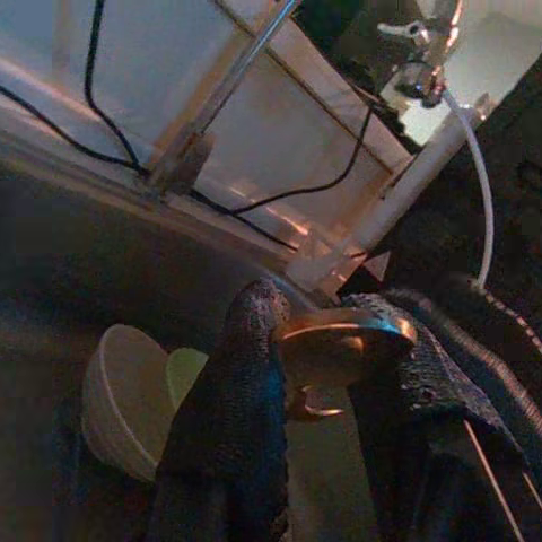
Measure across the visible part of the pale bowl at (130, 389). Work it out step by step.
Actual size ≈ 12.5 cm
Endpoints: (110, 463), (146, 335)
Size in pixels = √((146 − 110)² + (463 − 335)²) = 133 px
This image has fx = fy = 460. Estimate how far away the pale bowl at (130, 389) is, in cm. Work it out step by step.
Depth = focal length × actual size / size in pixels = 460 × 12.5 / 133 = 43.2 cm
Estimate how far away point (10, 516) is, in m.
0.32
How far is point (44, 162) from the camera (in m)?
0.39
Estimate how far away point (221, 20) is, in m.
0.47
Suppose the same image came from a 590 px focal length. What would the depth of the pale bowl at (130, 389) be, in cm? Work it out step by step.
Depth = focal length × actual size / size in pixels = 590 × 12.5 / 133 = 55.5 cm
